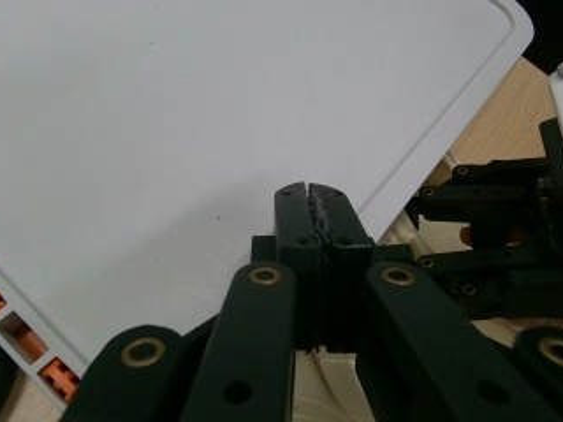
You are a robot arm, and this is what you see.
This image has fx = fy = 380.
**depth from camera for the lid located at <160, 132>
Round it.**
Approx. 12 centimeters.

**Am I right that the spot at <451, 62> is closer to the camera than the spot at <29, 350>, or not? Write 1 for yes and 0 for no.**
0

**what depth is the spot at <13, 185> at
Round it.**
Approx. 10 centimeters.

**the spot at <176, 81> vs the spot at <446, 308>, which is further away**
The spot at <176, 81>.

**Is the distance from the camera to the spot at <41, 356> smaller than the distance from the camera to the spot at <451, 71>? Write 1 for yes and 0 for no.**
1

